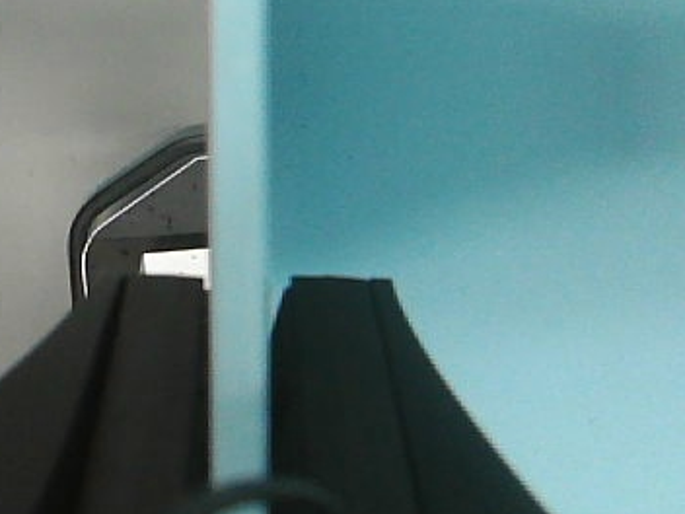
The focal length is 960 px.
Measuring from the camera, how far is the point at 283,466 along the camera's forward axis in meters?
0.09

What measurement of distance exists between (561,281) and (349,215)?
1.71 inches

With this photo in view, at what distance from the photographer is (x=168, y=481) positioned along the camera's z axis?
83 mm

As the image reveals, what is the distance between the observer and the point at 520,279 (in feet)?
0.65

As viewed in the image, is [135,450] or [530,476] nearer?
[135,450]

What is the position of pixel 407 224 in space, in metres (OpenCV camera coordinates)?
(0.013, -0.006, 0.192)

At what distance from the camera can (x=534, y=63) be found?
0.19 metres

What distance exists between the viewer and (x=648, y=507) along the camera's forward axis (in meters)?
0.21

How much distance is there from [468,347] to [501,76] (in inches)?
2.10

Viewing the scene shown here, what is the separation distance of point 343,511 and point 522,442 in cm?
12.7

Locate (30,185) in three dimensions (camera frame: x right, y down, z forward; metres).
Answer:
(-0.325, -0.072, 0.975)

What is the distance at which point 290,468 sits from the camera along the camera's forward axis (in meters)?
0.09

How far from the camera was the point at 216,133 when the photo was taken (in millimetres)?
98

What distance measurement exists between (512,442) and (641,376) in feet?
0.10

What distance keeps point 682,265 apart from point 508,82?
50 millimetres

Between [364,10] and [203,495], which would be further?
[364,10]

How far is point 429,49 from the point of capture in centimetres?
18.4

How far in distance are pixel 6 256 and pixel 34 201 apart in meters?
0.07

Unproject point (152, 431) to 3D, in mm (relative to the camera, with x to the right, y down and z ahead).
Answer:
(-17, 15, 87)

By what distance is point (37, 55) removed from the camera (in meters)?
0.94

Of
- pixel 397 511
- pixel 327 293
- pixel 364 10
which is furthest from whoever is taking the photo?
pixel 364 10

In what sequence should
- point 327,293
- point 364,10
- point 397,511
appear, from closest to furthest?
1. point 397,511
2. point 327,293
3. point 364,10
